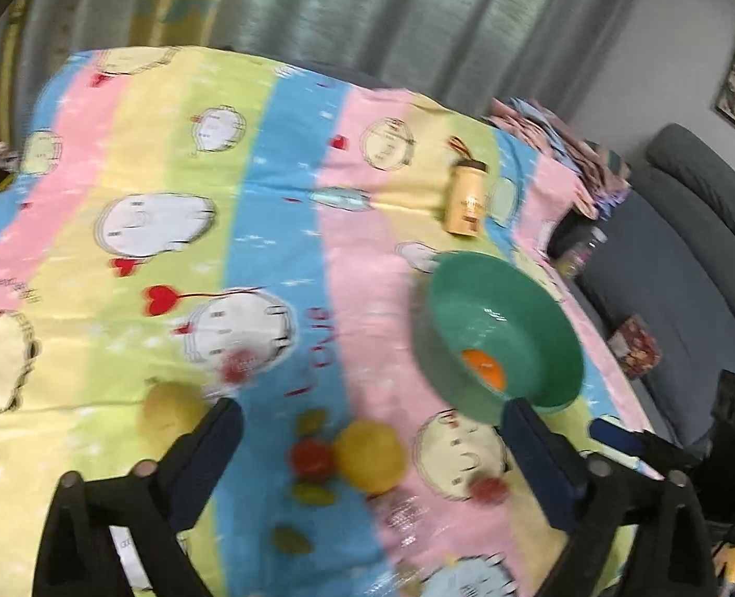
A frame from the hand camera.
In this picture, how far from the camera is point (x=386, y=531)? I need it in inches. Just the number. 7.7
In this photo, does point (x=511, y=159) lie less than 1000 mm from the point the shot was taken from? Yes.
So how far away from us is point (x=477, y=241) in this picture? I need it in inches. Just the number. 22.9
